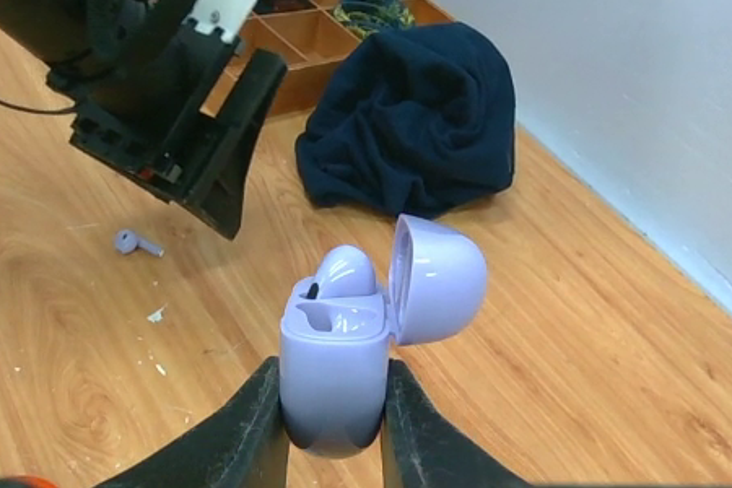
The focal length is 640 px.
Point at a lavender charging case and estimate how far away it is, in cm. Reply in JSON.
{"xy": [334, 348], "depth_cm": 10.8}
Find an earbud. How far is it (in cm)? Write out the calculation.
Pixel: (345, 272)
Edges: (316, 273), (372, 268)
Apparent size = sqrt((372 - 316)^2 + (273 - 268)^2) = 56 px
Real size: about 1.2 cm
Distance from the camera = focal length * real size / apparent size = 640 * 1.2 / 56 = 13.7 cm
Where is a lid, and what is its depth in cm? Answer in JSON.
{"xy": [440, 272], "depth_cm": 11.3}
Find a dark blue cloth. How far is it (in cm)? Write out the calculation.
Pixel: (410, 126)
Edges: (308, 120), (513, 120)
Apparent size = 513 - 308 = 205 px
Real size: about 18.1 cm
Distance from the camera = focal length * real size / apparent size = 640 * 18.1 / 205 = 56.5 cm
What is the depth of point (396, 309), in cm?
12.3
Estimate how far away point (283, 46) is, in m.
0.606
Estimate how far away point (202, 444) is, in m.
0.093
